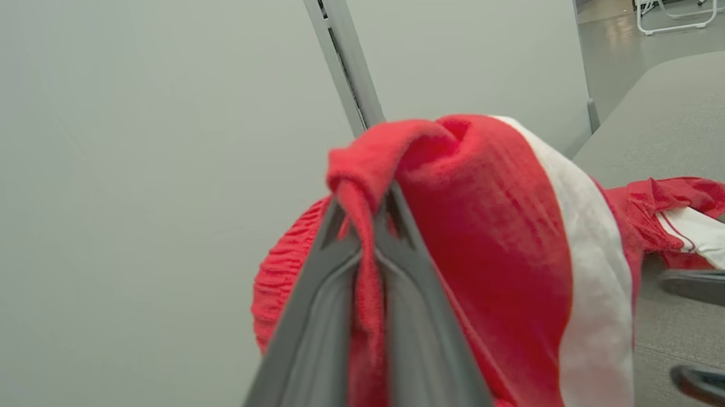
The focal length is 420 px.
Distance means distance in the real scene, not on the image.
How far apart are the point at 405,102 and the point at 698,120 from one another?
1.767 feet

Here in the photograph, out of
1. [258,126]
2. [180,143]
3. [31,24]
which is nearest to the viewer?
[31,24]

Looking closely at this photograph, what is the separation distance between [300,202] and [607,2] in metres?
5.01

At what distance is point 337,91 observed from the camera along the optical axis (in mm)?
711

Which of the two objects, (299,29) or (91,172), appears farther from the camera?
(299,29)

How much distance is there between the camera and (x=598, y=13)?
13.282ft

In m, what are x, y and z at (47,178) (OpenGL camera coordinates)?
(-0.350, 0.027, -0.444)

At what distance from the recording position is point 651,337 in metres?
0.45

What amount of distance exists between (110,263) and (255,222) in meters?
0.20

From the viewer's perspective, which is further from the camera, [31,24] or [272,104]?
[272,104]

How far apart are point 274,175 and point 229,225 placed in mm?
101

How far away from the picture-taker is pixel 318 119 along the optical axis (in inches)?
27.04

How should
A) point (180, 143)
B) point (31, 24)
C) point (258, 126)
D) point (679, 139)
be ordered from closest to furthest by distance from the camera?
point (31, 24) < point (180, 143) < point (258, 126) < point (679, 139)

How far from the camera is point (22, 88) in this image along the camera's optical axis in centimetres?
41.5

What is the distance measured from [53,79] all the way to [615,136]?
92.2 cm

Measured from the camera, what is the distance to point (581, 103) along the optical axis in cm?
136.2

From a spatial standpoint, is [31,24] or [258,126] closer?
[31,24]

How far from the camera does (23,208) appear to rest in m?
0.43

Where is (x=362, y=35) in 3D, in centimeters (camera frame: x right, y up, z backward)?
(0.2, 30.9, -73.4)

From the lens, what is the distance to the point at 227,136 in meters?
0.58

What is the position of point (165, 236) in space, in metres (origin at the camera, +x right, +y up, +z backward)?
(-0.257, -0.042, -0.540)

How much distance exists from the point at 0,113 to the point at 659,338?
2.378ft

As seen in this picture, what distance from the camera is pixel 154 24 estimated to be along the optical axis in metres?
0.50
